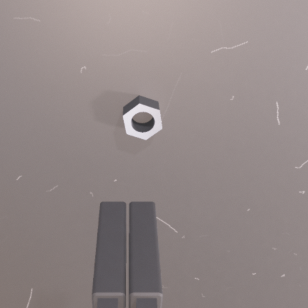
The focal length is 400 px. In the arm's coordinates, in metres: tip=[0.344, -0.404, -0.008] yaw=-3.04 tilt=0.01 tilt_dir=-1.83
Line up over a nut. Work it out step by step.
Nut: at (142, 127)
Going straight down, the gripper lands at: (127, 116)
Gap right in the image ~ 0.008 m
Gap up in the image ~ -0.010 m
Image right, in the arm's axes = (cos(yaw), sin(yaw)) = (cos(-3.04), sin(-3.04)) = (-0.995, -0.101)
Image up, in the arm's axes = (-sin(yaw), cos(yaw)) = (0.101, -0.995)
Move = gap right * image right + gap up * image up = 0.008 * (-0.995, -0.101) + (-0.010) * (0.101, -0.995) = (-0.009, 0.009) m
Goal = tip + move = (0.344, -0.404) + (-0.009, 0.009) = (0.335, -0.395) m
Length of the move = sqrt((-0.009)**2 + 0.009**2) = 0.013 m
Lined up before the move (within 0.02 m)? 0.013 < 0.02, so yes
